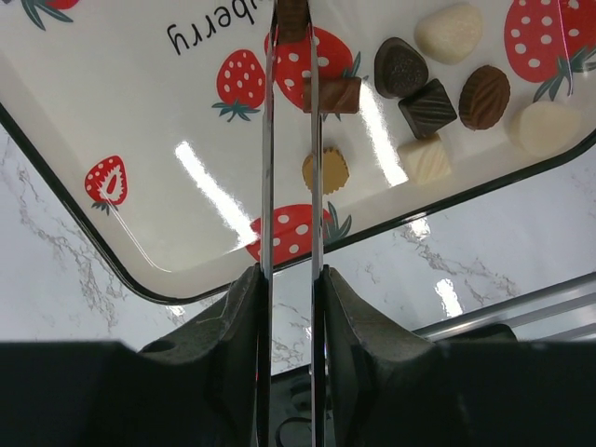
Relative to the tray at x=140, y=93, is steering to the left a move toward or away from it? toward
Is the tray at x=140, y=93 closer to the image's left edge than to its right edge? yes
